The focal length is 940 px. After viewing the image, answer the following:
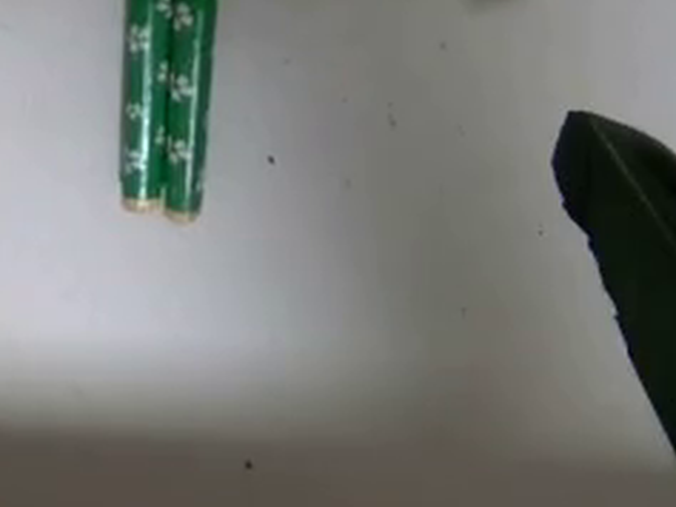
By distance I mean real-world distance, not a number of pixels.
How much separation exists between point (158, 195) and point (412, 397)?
0.259ft

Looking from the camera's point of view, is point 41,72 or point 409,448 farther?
point 409,448

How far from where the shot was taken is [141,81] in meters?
0.154

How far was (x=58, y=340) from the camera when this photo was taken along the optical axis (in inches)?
7.68

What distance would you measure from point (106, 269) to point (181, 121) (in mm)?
41

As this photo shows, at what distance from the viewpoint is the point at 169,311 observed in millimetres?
194

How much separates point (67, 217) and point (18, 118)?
23 mm

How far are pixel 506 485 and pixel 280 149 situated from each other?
0.363ft

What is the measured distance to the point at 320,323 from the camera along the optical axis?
0.659 ft

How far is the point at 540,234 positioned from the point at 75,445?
11.3 centimetres

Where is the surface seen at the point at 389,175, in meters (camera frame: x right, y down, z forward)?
(0.009, -0.015, 0.180)

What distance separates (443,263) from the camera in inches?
7.66

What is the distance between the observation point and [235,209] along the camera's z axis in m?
0.180

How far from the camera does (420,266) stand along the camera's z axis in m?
0.194

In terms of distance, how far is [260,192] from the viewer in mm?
178

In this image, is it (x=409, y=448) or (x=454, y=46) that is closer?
(x=454, y=46)

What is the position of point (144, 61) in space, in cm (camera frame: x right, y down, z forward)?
(-3.2, -3.2, 15.2)

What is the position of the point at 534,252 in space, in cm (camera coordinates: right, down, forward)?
(3.7, -0.1, 19.5)

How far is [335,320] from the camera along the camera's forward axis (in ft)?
0.658

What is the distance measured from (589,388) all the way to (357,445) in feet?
0.170
